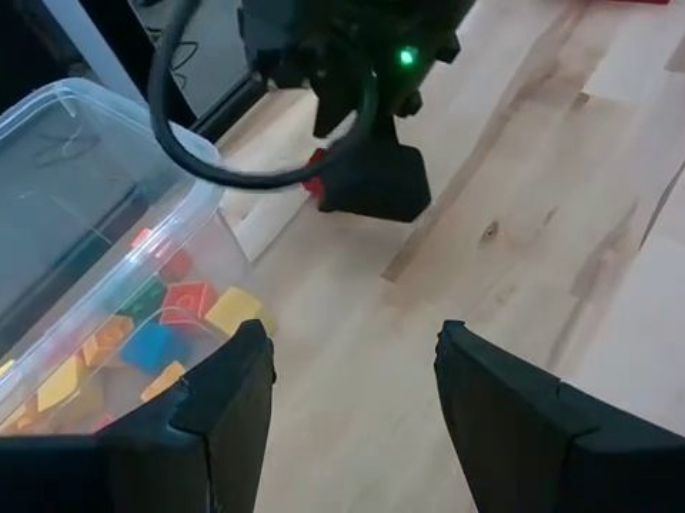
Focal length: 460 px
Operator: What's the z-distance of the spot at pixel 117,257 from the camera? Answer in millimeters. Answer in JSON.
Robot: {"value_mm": 396}
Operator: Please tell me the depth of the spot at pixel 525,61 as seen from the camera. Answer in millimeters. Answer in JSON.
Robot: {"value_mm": 417}
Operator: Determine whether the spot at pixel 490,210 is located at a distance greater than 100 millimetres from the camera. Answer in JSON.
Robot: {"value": true}
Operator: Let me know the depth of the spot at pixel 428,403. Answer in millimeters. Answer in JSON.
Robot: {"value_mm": 274}
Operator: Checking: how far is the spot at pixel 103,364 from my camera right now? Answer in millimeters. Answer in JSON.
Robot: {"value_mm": 237}
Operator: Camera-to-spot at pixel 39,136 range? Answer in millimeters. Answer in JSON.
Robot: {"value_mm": 290}
